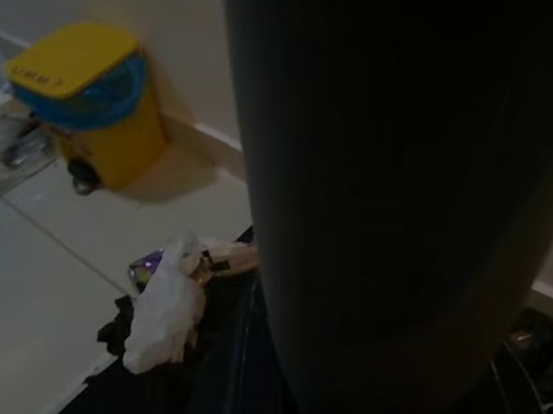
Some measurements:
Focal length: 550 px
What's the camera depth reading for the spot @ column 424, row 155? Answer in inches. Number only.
1.8
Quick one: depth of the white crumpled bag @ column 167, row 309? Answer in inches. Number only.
24.4
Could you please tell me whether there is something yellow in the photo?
Yes, there is.
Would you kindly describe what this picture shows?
A dim indoor view shows a large dark rounded shape in the foreground, a crumpled white item near the lower left, and a yellow bin with a blue liner standing on a pale tiled floor by the wall.
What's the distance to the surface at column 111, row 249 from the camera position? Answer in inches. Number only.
32.9
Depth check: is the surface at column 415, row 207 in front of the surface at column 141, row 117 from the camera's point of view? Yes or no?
yes
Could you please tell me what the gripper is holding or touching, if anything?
I can't see the gripper clearly holding anything, as a large dark shape blocks much of the view.
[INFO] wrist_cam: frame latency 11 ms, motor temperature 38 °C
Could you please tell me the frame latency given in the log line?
The frame latency is 11 ms.
